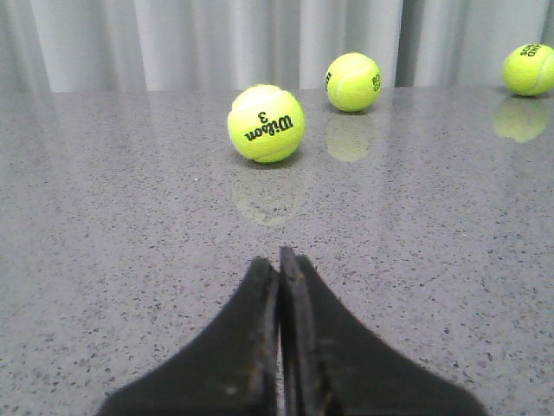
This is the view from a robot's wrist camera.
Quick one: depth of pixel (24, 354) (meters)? About 0.193 m.
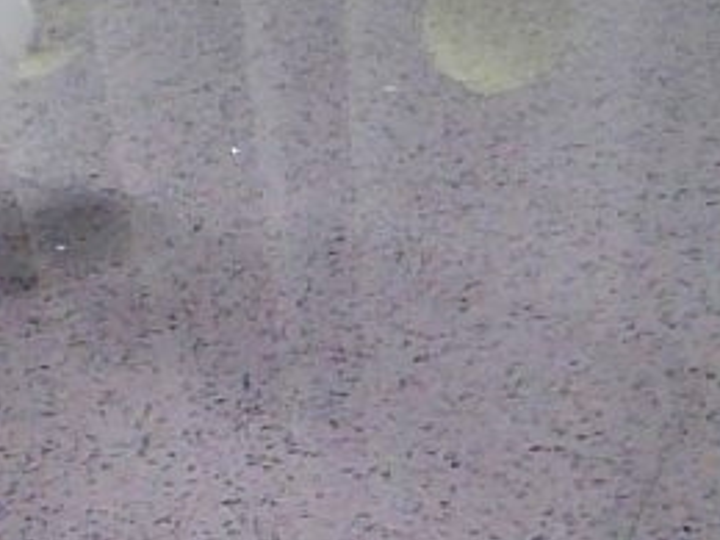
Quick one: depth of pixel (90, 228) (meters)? About 0.480 m.
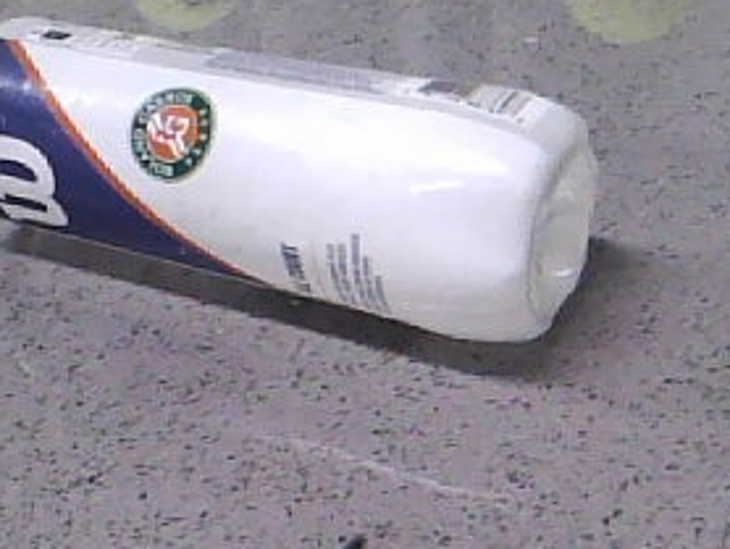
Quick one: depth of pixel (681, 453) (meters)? About 0.349 m.
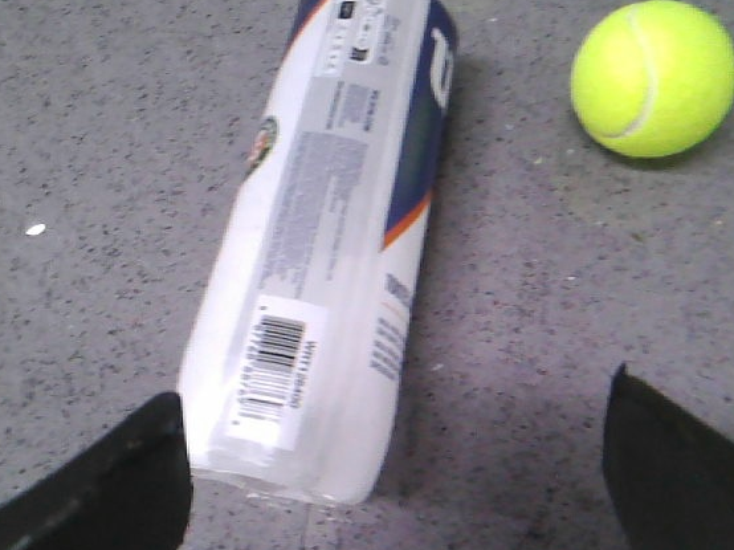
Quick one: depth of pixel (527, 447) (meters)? About 0.251 m.
